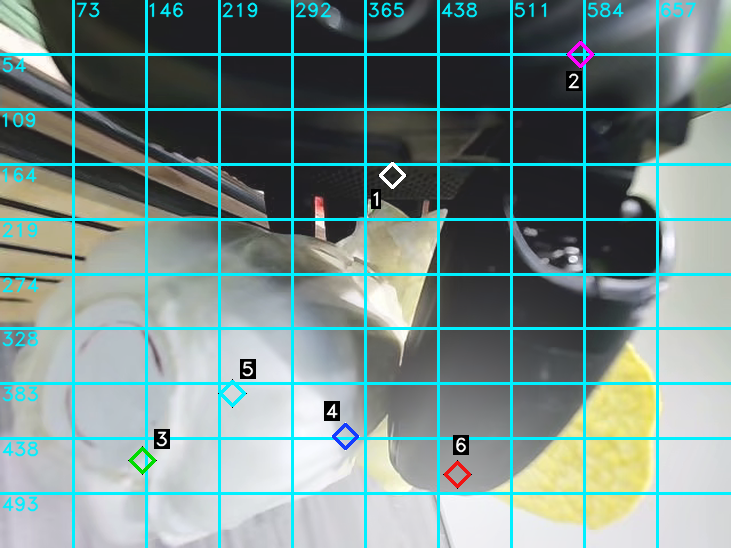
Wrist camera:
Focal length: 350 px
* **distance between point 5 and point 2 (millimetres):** 72
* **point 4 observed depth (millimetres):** 71
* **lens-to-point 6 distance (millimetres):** 67
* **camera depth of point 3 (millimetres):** 61
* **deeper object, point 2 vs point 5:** point 5
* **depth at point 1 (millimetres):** 70
